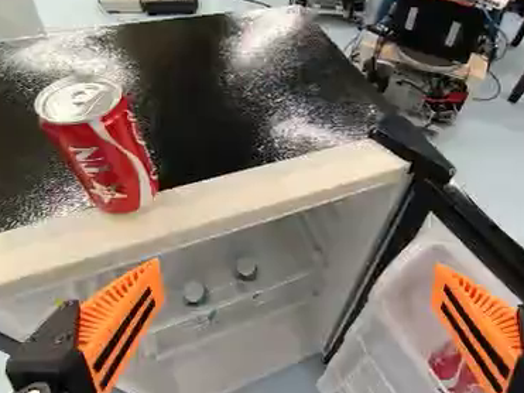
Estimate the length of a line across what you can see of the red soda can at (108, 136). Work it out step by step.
Actual size ≈ 6.2 cm
Opposite edges: (68, 164), (134, 119)
Apparent size = √((134 − 68)² + (164 − 119)²) = 80 px
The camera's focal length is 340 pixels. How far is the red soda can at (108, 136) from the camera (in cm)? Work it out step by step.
Distance = focal length × actual size ÷ apparent size = 340 × 6.2 ÷ 80 = 26.4 cm
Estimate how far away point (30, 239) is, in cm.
28.6
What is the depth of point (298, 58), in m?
0.480
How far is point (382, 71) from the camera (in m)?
1.599
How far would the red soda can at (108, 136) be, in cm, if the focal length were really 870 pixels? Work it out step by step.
Distance = focal length × actual size ÷ apparent size = 870 × 6.2 ÷ 80 = 67.4 cm
